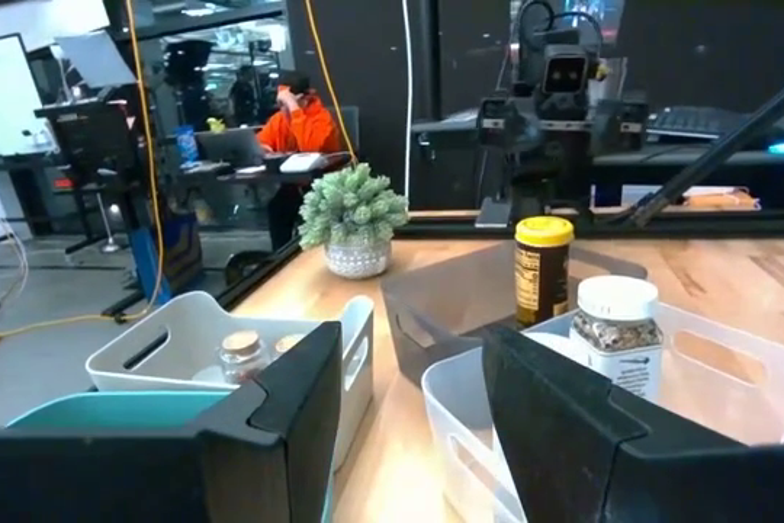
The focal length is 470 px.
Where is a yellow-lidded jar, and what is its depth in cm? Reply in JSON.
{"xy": [545, 234], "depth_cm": 39.1}
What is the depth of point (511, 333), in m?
0.101
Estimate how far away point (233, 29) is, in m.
3.391
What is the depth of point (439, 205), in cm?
120.9
